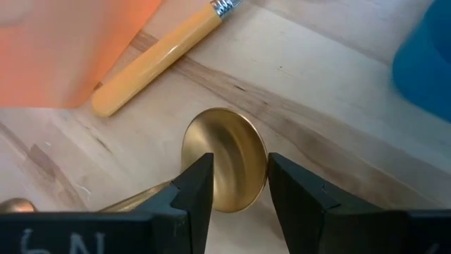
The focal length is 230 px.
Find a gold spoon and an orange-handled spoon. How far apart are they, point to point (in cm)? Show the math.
Gold spoon: pixel (225, 159), depth: about 10.8 cm
Orange-handled spoon: pixel (158, 53), depth: about 13.3 cm
Difference across the image: about 6.9 cm
Depth difference = 13.3 - 10.8 = 2.5 cm
Distance = sqrt(difference across the image^2 + depth difference^2) = sqrt(6.9^2 + 2.5^2) = 7.3 cm
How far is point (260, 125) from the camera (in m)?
0.119
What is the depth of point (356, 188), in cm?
10.3
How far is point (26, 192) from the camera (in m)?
0.161
